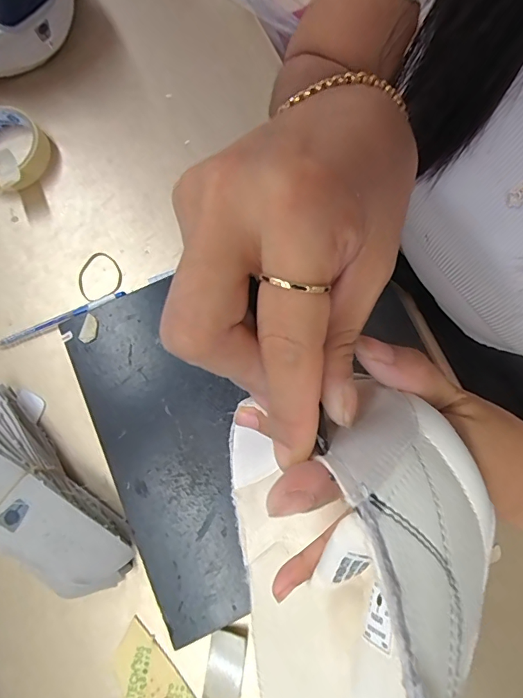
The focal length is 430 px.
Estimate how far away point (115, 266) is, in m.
0.437
